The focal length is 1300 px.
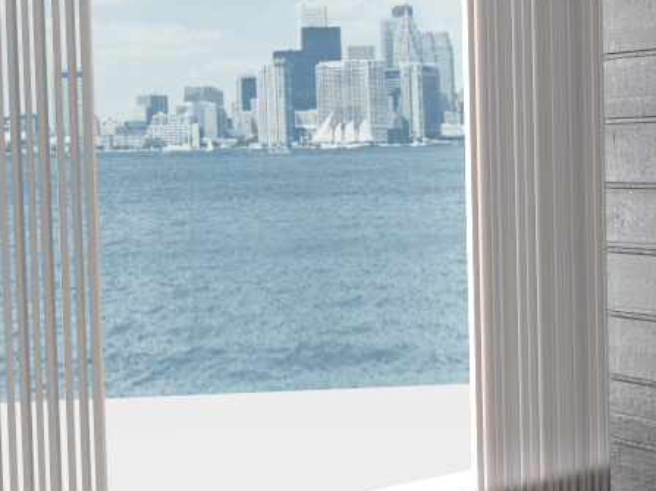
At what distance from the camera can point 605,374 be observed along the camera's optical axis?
10.8 ft

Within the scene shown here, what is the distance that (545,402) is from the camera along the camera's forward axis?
3138 millimetres

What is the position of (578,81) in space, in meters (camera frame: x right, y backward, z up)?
(0.61, -3.15, 0.40)

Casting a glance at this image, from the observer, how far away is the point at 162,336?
3173 cm

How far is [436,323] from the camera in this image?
3227cm

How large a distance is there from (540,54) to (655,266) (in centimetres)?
78

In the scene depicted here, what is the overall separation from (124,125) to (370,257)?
6805 millimetres

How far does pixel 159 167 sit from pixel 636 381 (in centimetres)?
2935

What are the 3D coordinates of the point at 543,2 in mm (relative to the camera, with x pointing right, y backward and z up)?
(513, -3082, 580)

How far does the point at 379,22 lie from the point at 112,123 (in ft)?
22.7

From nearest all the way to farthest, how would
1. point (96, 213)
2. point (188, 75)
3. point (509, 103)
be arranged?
point (96, 213) → point (509, 103) → point (188, 75)

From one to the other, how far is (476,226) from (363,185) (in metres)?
28.9

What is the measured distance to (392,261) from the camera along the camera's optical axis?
32.1 metres

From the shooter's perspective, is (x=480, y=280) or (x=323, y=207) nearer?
(x=480, y=280)

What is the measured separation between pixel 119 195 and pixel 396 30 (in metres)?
7.86

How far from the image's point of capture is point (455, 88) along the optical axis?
3186cm

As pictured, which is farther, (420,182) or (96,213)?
(420,182)

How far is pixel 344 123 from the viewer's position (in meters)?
31.7

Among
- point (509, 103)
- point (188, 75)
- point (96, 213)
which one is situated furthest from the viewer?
point (188, 75)

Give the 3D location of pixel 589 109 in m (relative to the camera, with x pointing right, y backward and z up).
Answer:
(0.64, -3.17, 0.33)

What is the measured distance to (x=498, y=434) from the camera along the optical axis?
3.06 m

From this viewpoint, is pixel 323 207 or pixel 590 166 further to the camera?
pixel 323 207

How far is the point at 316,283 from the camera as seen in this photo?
32.0 m
